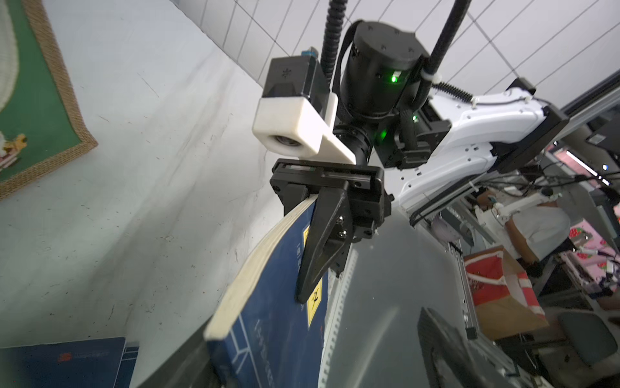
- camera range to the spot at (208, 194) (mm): 355
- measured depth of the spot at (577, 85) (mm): 480
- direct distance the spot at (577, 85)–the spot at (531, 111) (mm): 344
